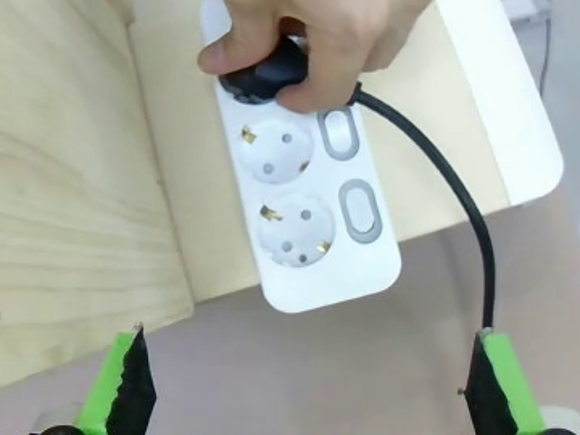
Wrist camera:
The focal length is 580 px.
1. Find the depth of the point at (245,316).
14.6 inches
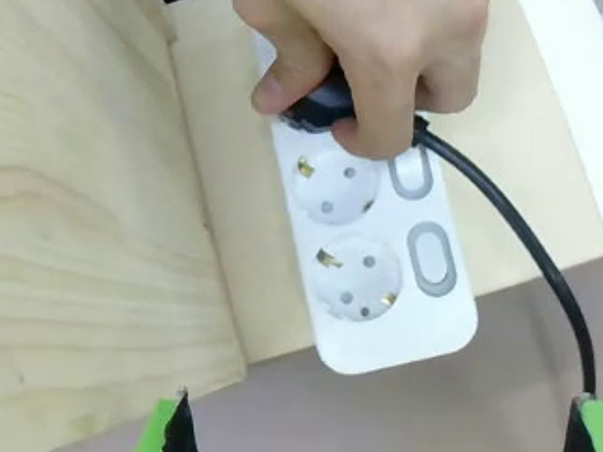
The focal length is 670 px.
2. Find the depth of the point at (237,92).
13.9 inches
